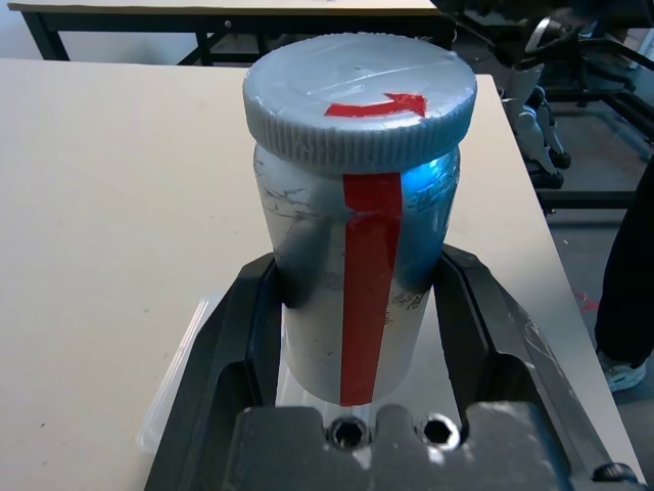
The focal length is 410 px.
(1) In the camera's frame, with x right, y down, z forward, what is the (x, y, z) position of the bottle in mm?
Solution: (5, -24, 73)
